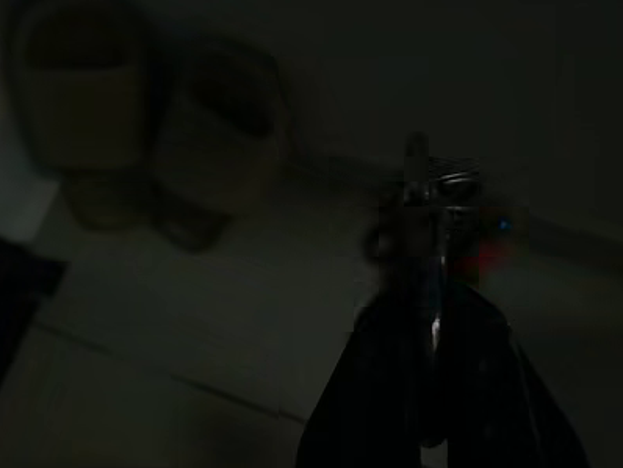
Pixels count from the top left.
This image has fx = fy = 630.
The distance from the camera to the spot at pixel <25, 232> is 71 cm.
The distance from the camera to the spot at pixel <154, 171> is 63 cm.
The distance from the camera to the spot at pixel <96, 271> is 77 cm.
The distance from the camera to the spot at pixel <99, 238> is 78 cm.
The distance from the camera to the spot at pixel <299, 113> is 62 cm.
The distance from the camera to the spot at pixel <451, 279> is 10 cm.
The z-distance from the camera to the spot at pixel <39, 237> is 74 cm.
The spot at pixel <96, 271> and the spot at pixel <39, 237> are 7 cm apart.
